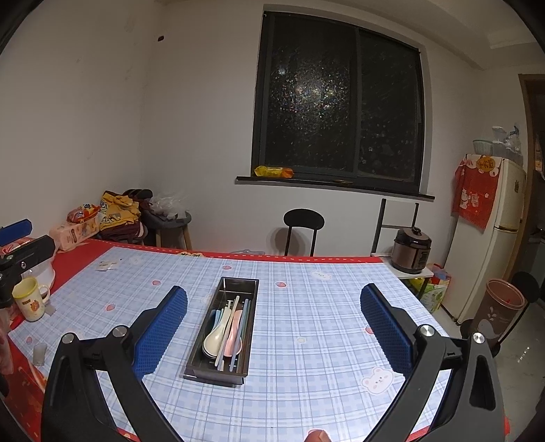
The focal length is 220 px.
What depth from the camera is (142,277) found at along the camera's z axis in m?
0.534

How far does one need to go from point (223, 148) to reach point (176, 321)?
1.381 meters

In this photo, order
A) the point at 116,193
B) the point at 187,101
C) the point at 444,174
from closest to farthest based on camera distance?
1. the point at 116,193
2. the point at 187,101
3. the point at 444,174

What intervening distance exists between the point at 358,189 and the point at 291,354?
130.4cm

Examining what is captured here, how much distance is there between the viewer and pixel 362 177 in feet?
4.990

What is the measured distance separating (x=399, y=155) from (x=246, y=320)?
67.24 inches

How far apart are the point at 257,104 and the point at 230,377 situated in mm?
1475

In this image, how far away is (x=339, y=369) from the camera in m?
0.303

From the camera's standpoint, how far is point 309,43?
3.926 feet

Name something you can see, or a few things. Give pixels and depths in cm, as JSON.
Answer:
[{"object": "desk", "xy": [308, 341], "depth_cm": 37.7}]

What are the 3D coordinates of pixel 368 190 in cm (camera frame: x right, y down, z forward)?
(68.6, -22.2, 142.3)

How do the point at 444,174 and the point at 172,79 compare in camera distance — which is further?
the point at 444,174

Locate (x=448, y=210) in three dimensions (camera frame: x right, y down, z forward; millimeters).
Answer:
(1589, -100, 1466)

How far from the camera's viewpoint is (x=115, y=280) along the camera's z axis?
495mm

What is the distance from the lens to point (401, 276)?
3.884ft

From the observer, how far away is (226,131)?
1308 millimetres

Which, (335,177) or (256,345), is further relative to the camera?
(335,177)

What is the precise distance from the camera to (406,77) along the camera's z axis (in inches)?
49.92
